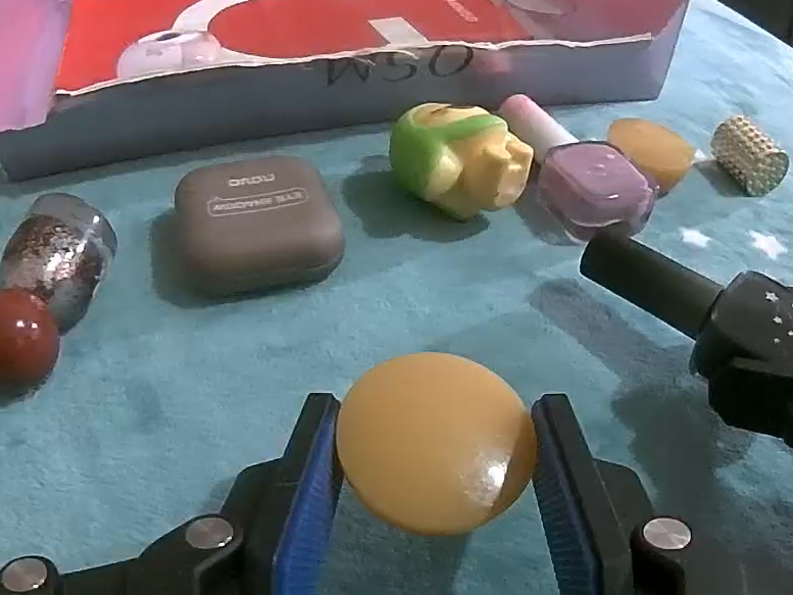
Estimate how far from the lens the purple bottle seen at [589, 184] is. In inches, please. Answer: I'd estimate 8.3 inches.
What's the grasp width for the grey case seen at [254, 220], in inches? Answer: Best guess: 1.8 inches.
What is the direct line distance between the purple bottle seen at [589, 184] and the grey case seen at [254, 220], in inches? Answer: Looks like 4.4 inches.
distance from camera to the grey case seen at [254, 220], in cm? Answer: Depth: 17.5 centimeters.
